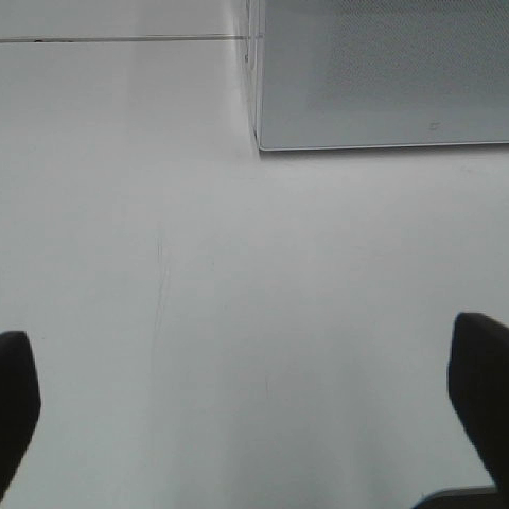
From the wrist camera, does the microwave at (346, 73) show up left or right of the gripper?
Right

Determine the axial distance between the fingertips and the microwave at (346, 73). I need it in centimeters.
37.6 centimeters

